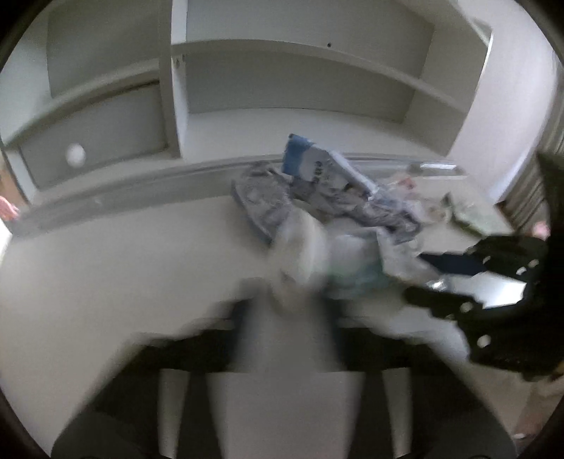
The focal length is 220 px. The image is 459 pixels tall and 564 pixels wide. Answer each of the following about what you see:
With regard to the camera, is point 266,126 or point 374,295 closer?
point 374,295

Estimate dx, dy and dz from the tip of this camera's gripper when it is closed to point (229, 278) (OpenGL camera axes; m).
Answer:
(-0.037, 0.002, -0.024)

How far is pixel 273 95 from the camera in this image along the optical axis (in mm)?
323

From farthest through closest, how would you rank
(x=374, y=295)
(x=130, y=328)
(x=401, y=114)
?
(x=401, y=114) → (x=374, y=295) → (x=130, y=328)

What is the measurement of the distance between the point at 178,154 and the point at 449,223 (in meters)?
0.357

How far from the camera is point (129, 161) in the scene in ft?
0.673

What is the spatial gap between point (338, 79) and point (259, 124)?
18.3 cm

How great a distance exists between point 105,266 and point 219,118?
0.938ft

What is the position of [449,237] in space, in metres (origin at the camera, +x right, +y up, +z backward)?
(0.216, -0.004, -0.216)

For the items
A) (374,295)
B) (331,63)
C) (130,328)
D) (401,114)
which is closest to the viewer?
(130,328)

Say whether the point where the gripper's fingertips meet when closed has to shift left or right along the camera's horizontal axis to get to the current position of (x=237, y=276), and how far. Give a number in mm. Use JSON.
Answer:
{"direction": "left", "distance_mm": 32}

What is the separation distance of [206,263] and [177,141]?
5.54 inches

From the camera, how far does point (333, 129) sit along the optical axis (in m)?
0.340

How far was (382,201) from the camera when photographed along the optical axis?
0.509 ft

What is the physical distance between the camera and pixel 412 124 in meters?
0.413

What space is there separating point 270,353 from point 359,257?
3.37 inches

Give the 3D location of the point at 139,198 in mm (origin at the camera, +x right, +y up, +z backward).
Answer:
(-148, 36, -190)

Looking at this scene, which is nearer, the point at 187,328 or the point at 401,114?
the point at 187,328

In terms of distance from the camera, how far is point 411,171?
0.971 ft

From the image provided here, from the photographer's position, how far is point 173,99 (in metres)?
0.161

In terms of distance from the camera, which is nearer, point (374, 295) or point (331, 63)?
point (374, 295)

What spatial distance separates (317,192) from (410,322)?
0.427 feet

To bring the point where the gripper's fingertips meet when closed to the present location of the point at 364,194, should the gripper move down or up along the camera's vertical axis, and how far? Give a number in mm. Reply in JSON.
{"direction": "up", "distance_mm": 63}

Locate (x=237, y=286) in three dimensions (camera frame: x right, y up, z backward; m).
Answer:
(-0.031, -0.038, -0.151)

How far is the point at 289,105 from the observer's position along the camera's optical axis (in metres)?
0.346

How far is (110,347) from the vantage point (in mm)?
104

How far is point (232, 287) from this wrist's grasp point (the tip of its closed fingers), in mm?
40
